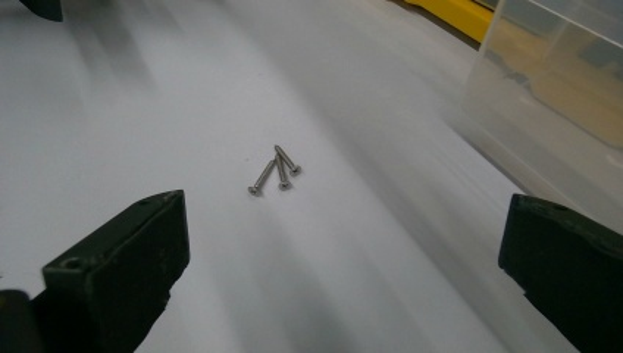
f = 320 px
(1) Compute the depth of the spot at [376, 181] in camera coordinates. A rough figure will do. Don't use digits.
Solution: one hundred seventy millimetres
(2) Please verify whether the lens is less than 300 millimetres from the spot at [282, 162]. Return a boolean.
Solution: true
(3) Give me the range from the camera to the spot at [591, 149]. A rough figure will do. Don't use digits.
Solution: one hundred seventy-three millimetres
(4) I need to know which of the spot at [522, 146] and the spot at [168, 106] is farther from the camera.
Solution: the spot at [168, 106]
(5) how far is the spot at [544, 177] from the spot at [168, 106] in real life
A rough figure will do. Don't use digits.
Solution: two hundred twenty-six millimetres
